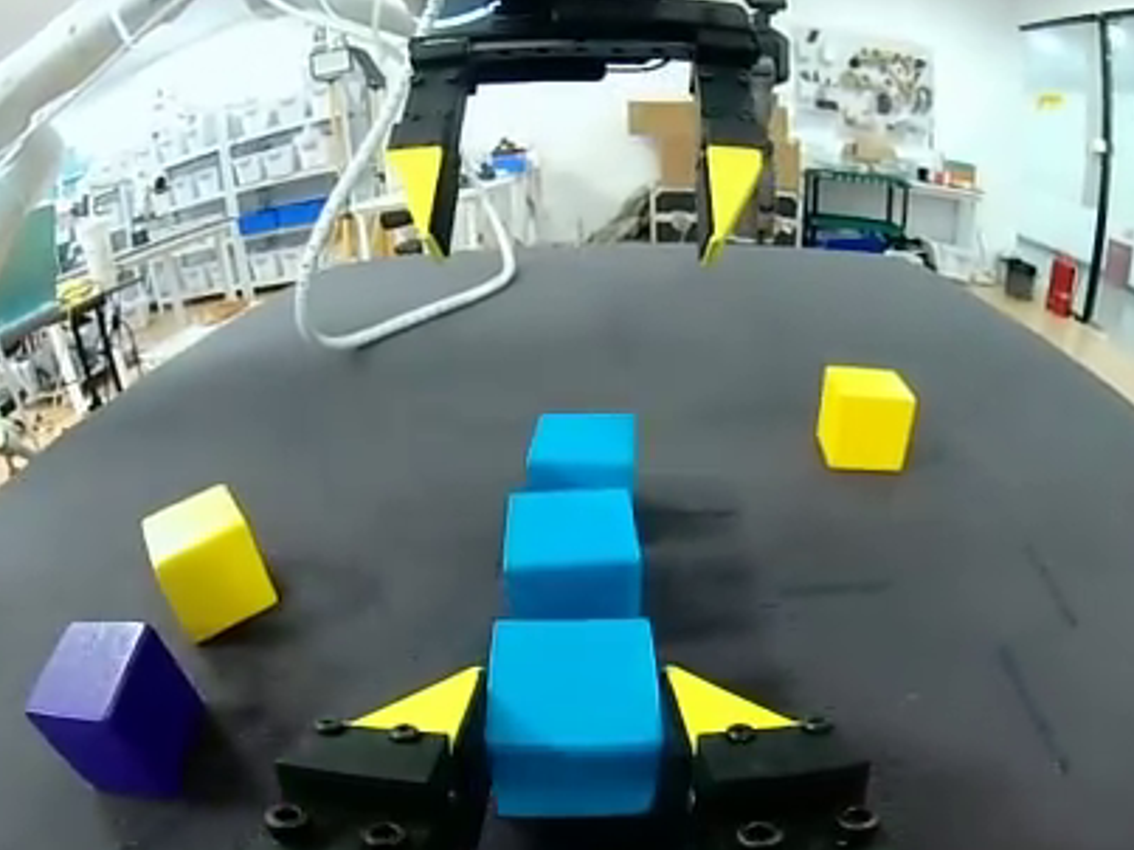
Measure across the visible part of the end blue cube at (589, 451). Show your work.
Physical size ≈ 3.0 cm
Edges: (530, 451), (637, 451)
Size in pixels = 637 - 530 = 107 px
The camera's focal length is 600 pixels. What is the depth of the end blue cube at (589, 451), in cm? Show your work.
Depth = focal length · physical size / size in pixels = 600 · 3.0 / 107 = 16.8 cm
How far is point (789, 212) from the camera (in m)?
3.435
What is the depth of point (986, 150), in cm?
348.8
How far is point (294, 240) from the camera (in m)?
3.978
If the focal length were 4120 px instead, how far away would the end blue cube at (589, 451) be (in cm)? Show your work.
Depth = focal length · physical size / size in pixels = 4120 · 3.0 / 107 = 115.5 cm
